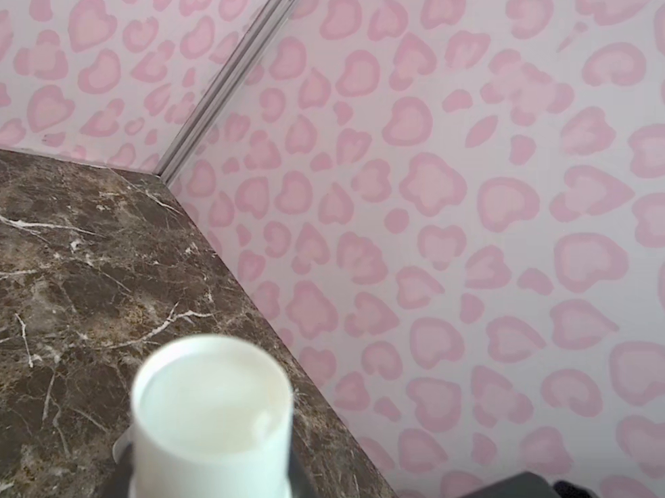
**Who's closer to the camera, the surface at (x=643, y=486) or the surface at (x=50, y=15)?**
the surface at (x=50, y=15)

**For this image, is the surface at (x=182, y=7) less than 100 cm away from the camera?**
yes

**depth from camera for the surface at (x=529, y=196)**
69.1 cm

**Estimate how far from the lens the surface at (x=143, y=122) is.**
72.5 cm

**what is distance of the surface at (x=662, y=206) to the camera**
65.2 cm

**Is the surface at (x=602, y=301) less than 110 cm from the camera?**
yes

**Give an estimate of the distance between the surface at (x=643, y=486) and the surface at (x=50, y=15).**
87.8 cm

